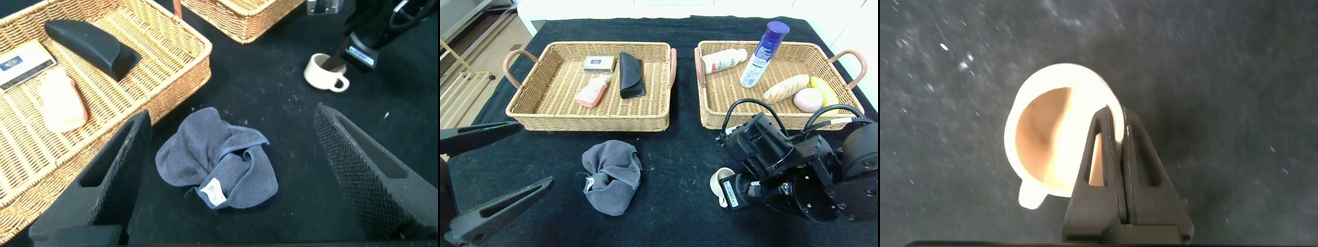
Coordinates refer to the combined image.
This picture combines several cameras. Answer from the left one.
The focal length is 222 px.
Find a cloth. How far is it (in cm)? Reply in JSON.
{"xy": [216, 161], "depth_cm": 26.8}
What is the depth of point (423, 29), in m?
0.47
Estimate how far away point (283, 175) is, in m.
0.32
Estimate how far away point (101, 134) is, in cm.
28.0
